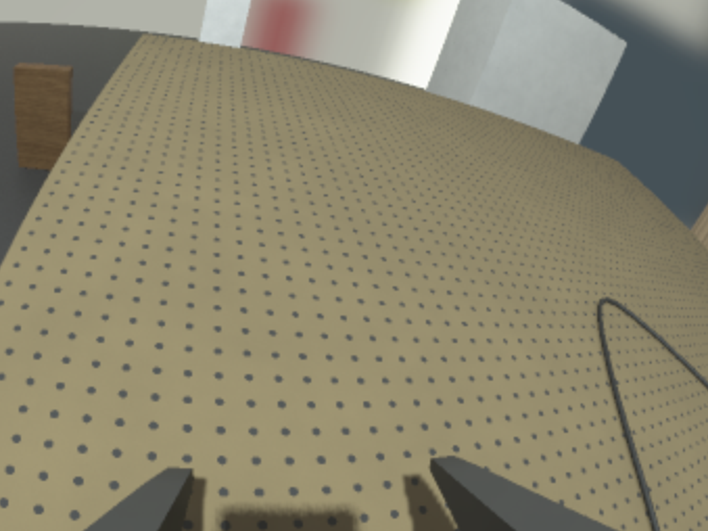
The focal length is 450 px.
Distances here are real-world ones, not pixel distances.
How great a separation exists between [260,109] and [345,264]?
0.672 ft

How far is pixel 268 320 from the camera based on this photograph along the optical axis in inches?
7.81

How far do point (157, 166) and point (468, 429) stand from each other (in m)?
0.234

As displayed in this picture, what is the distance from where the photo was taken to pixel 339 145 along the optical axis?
371 millimetres

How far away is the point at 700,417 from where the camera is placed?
0.846 feet

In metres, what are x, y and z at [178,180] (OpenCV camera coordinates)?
(-0.106, -0.052, 0.256)

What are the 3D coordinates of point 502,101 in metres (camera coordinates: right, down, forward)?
(0.606, -0.636, 1.646)

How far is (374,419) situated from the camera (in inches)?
7.01

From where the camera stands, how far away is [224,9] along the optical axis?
1.480 metres

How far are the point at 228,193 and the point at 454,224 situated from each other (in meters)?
0.166

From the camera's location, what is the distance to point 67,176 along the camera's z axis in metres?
0.222

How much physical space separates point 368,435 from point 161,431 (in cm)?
7.9

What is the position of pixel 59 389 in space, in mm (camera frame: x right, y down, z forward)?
(-105, 47, 134)

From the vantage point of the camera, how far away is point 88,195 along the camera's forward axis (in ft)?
0.711

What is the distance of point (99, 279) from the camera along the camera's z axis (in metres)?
0.178

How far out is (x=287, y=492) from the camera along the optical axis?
141mm

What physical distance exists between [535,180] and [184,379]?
0.450 metres

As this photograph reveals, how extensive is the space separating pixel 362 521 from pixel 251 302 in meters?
0.109
